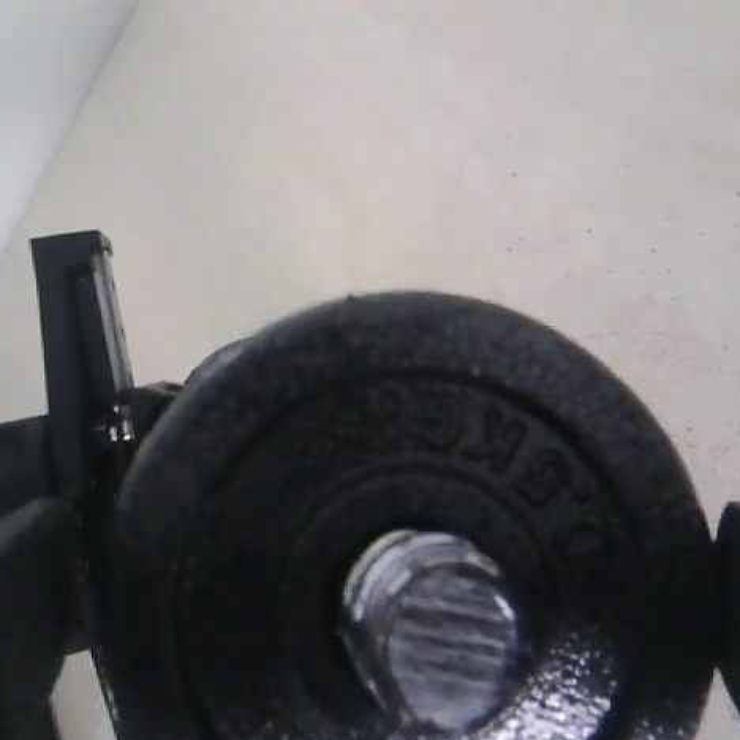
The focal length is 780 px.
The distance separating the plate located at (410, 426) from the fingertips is 26 millimeters.
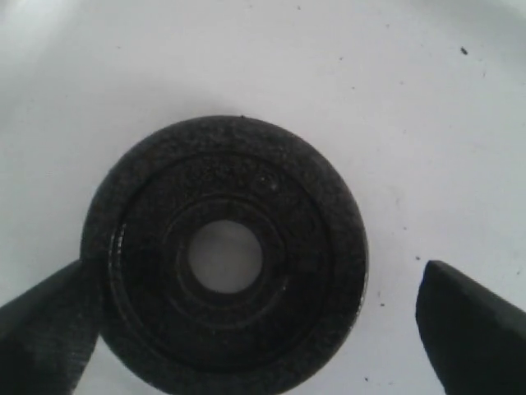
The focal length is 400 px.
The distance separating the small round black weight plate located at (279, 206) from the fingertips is 27 millimeters.
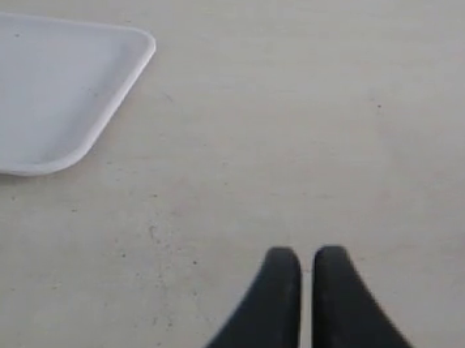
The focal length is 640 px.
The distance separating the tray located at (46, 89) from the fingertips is 407 millimeters.
